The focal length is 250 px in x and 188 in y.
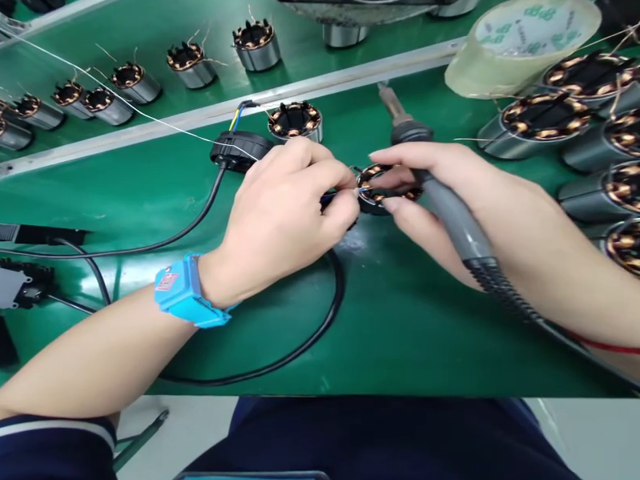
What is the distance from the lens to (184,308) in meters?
0.139

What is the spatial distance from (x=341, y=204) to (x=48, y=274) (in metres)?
0.377

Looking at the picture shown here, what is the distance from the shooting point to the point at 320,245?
0.154 metres

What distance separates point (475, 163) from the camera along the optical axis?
132mm

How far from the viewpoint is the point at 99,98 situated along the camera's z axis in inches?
10.32

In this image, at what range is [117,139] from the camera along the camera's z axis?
29.0 centimetres

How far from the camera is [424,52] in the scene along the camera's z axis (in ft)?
0.936

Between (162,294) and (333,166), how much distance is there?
0.470 feet

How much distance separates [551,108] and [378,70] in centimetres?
16.9

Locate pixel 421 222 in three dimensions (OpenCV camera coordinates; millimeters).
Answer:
(57, -15, 162)

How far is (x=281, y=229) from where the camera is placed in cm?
13.5

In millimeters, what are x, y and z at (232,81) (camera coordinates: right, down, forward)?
(-120, -294, 301)

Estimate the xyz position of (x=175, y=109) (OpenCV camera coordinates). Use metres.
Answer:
(-0.215, -0.262, 0.313)

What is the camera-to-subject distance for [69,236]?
268 mm

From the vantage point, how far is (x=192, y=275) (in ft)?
0.477
